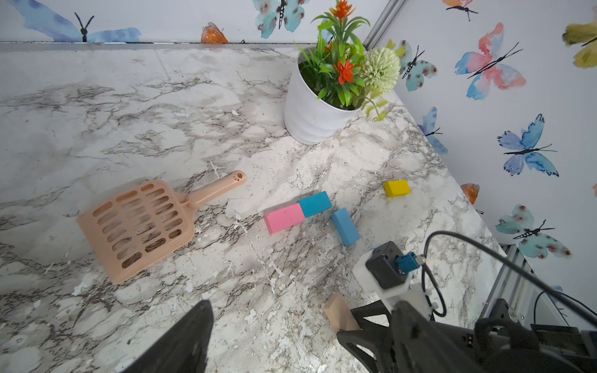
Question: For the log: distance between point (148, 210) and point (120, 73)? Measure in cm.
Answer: 22.7 centimeters

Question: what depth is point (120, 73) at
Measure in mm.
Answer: 321 millimeters

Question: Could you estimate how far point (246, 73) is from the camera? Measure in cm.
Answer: 42.6 centimeters

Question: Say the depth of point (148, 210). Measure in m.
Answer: 0.248 meters

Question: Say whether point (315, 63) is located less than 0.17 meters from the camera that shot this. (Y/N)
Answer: N

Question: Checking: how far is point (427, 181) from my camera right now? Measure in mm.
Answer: 540 millimeters

